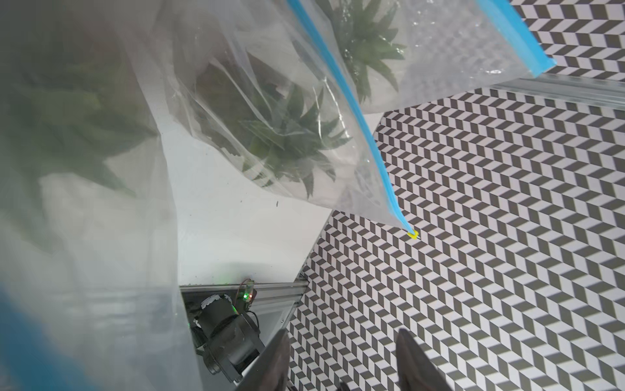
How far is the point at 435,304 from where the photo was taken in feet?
1.767

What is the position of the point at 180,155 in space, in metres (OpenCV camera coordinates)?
(-0.198, -0.064, 0.300)

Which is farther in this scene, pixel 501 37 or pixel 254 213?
pixel 254 213

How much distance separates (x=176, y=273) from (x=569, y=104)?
867 mm

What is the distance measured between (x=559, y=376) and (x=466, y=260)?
23.7 cm

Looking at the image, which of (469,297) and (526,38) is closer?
(526,38)

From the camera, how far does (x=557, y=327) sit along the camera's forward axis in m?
0.423

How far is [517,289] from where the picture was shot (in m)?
0.465

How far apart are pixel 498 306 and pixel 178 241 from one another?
0.646 m

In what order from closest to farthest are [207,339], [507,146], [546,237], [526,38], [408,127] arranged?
[526,38] < [207,339] < [546,237] < [507,146] < [408,127]

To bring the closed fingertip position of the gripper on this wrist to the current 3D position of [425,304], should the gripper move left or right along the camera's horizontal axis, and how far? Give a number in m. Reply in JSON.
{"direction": "right", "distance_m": 0.253}

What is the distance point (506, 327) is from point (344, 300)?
0.382m

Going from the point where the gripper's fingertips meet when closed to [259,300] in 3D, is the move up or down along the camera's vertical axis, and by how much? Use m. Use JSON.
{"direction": "down", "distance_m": 0.182}

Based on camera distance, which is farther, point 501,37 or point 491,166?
point 491,166

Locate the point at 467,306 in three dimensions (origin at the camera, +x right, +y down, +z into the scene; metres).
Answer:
(0.330, 0.219, 0.503)

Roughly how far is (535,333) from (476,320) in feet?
0.325

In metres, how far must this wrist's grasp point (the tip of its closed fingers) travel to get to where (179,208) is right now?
0.323

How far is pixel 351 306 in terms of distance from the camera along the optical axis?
0.646 meters

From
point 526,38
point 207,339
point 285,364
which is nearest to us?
point 285,364

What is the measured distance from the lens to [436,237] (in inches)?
22.43

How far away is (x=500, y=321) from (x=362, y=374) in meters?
0.358

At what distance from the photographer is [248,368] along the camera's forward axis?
1.226ft

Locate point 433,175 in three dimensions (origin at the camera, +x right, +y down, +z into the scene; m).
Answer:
(0.303, -0.077, 0.604)

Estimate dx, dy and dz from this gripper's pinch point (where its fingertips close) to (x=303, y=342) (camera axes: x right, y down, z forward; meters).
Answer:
(-0.069, 0.364, 0.609)

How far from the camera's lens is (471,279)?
510 mm

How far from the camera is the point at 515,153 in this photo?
0.520m

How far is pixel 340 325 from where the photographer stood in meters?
0.652
